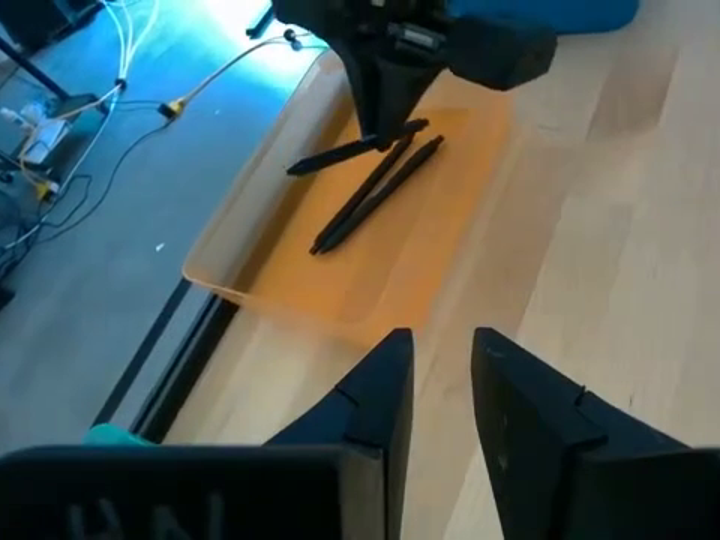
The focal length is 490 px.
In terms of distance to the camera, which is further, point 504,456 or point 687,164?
point 687,164

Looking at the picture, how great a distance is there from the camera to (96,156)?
2808mm

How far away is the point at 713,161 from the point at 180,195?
85.89 inches

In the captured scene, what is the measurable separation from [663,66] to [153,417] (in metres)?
0.485

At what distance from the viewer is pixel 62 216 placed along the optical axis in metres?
2.615

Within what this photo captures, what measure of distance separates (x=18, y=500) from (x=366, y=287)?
0.345 metres

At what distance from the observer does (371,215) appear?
41.9 cm

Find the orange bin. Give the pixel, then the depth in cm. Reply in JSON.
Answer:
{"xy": [288, 246], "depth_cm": 44.4}

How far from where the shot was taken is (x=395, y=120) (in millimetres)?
320

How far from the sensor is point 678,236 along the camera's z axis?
291mm

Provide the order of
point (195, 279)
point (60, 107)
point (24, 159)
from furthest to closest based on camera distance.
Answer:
point (60, 107) > point (24, 159) > point (195, 279)

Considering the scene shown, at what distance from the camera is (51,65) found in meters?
3.822

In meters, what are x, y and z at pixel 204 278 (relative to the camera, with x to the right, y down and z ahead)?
(-0.122, 0.007, 0.395)

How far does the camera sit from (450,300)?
34.3 cm

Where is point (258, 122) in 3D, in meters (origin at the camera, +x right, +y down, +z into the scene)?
(-0.456, -0.672, 2.255)

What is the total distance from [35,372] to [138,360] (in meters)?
0.568

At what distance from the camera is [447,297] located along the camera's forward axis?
34.5 centimetres

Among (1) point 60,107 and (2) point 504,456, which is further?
(1) point 60,107
